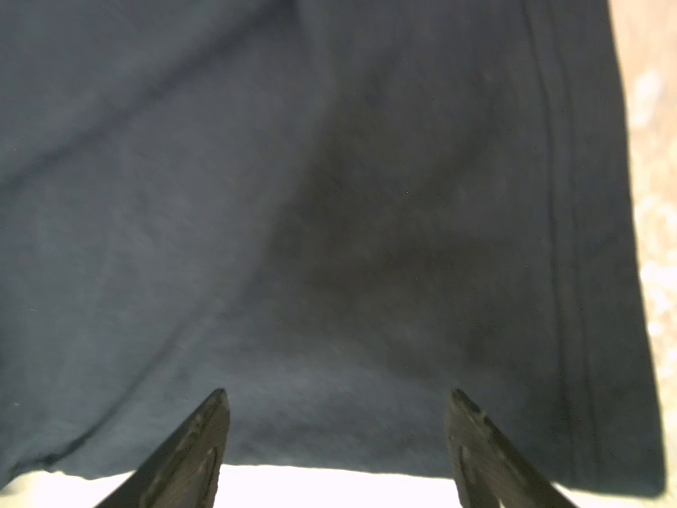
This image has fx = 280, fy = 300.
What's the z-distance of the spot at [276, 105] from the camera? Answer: 0.121 meters
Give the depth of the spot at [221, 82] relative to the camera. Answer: 0.126 meters
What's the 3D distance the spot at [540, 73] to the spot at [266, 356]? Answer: 0.155 meters
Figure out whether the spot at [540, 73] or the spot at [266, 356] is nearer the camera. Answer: the spot at [540, 73]
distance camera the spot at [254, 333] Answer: 0.144 meters
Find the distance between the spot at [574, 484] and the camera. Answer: 0.110 meters
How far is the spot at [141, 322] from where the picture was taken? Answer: 0.161 meters
